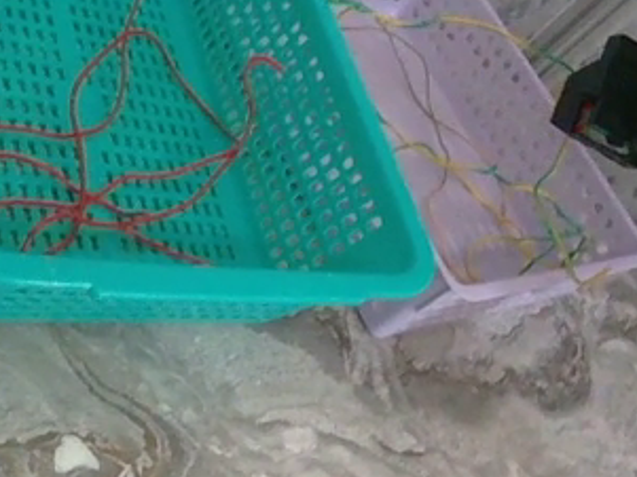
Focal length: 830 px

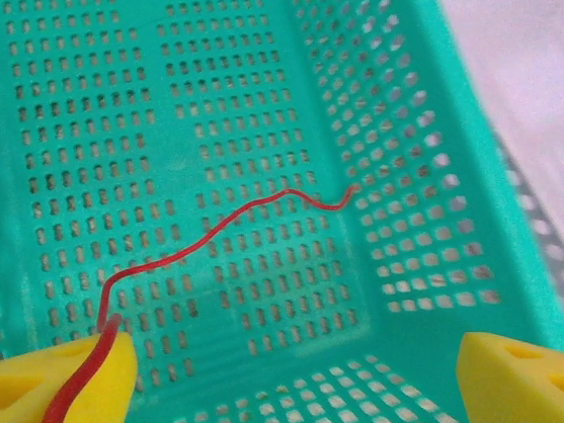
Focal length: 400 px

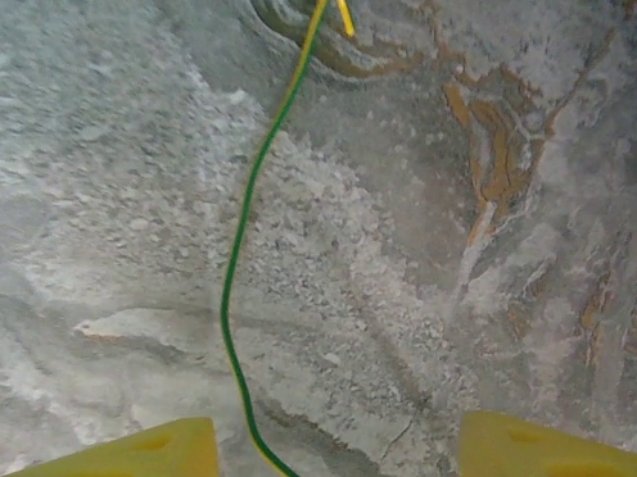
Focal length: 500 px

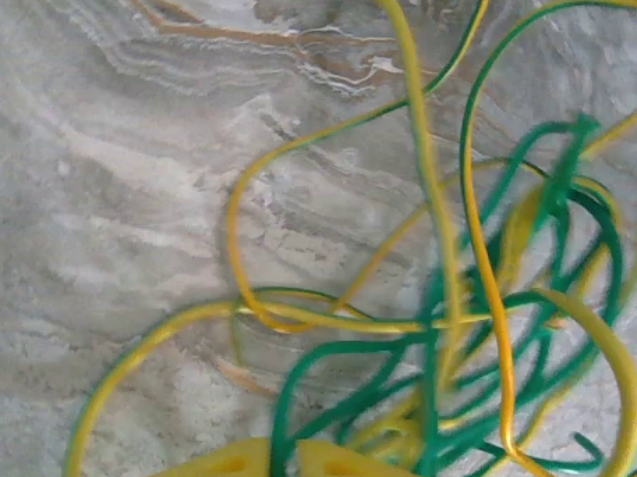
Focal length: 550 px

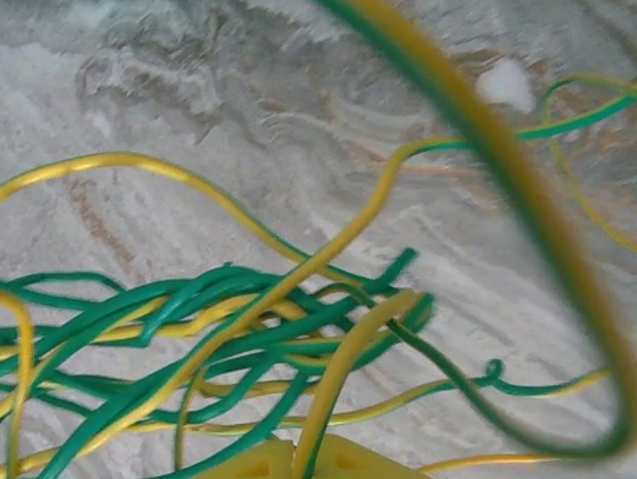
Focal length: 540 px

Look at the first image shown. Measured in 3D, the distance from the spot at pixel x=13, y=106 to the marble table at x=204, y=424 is 8.3 inches.
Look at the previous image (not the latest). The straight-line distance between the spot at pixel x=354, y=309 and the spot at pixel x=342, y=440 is 1.3 inches.
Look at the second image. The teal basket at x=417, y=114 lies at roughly 7.4 inches from the camera.
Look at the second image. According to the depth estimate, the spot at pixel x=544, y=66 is 12.3 inches from the camera.
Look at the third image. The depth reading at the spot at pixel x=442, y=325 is 4.2 inches.
